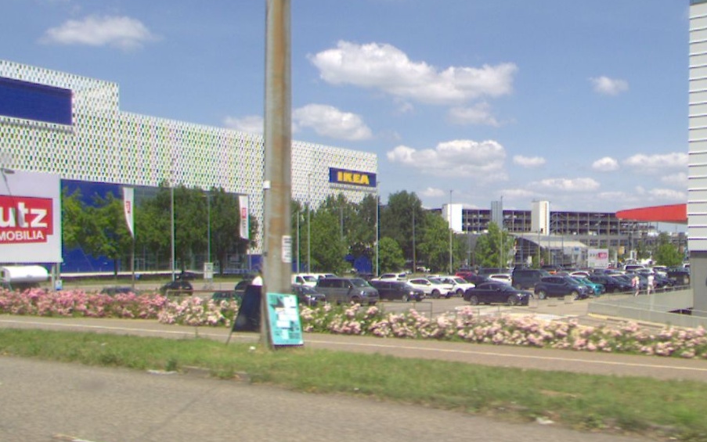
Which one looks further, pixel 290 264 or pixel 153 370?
pixel 290 264

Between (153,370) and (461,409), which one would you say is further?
(153,370)

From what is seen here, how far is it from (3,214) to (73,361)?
2794 centimetres

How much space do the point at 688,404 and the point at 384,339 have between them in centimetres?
874

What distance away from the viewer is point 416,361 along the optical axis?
37.5ft

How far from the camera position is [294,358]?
11.8 m

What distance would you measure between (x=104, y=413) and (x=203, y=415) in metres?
1.13

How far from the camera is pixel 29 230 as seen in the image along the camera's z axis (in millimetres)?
39898

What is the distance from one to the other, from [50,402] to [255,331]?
456cm

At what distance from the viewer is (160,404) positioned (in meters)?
9.29

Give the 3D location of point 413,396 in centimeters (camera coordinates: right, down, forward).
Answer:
(72, 198, 893)

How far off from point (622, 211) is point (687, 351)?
1835 inches

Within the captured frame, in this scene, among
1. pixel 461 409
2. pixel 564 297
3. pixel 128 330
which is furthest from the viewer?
pixel 564 297

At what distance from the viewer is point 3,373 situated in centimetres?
1232

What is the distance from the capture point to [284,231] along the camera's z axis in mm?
13252

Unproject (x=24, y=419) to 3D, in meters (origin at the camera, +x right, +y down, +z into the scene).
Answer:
(-3.34, 1.99, 8.48)

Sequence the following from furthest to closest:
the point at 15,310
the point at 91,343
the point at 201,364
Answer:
the point at 15,310, the point at 91,343, the point at 201,364

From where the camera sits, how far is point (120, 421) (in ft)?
27.1

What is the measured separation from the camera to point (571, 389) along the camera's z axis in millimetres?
8731

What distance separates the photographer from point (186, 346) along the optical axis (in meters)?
13.8

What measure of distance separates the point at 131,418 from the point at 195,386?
2.21 m

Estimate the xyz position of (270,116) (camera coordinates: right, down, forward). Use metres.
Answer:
(-1.32, -1.65, 13.30)

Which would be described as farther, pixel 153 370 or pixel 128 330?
pixel 128 330
